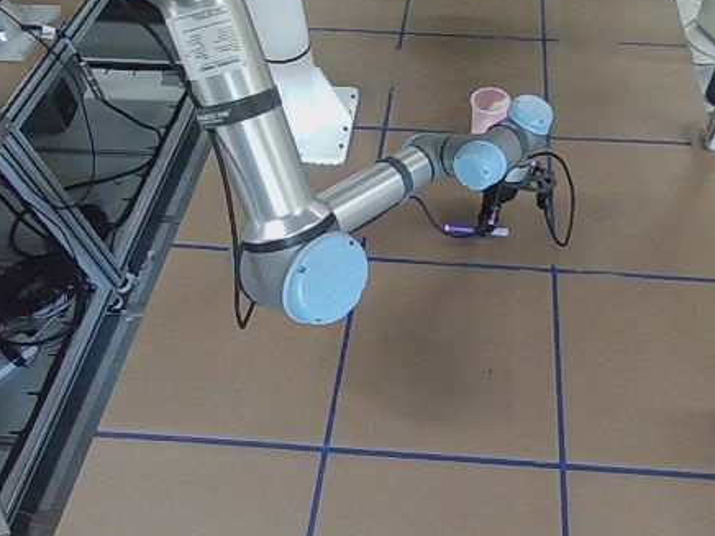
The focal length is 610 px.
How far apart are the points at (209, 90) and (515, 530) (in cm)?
76.0
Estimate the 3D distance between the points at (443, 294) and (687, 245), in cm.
52.9
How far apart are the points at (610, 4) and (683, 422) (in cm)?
130.7
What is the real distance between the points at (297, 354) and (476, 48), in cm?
103.2
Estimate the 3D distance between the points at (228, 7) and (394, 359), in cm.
67.6
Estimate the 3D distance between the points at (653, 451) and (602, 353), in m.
0.197
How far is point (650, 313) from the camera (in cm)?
118.4
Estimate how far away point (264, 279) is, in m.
0.734
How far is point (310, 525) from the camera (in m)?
0.955
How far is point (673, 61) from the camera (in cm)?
163.8
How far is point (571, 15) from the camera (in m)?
1.776
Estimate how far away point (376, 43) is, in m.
1.691
